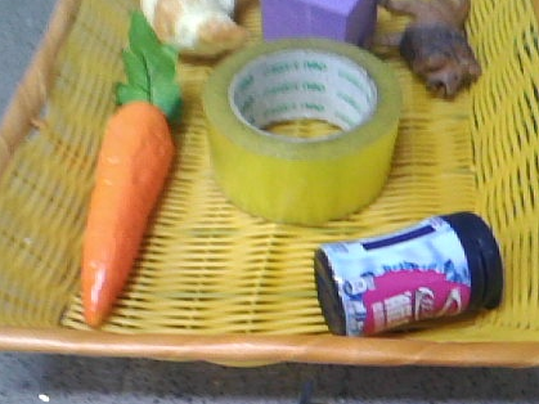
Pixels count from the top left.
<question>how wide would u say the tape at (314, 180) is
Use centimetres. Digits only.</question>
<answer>10.0</answer>
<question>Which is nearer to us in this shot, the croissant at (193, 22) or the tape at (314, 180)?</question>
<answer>tape</answer>
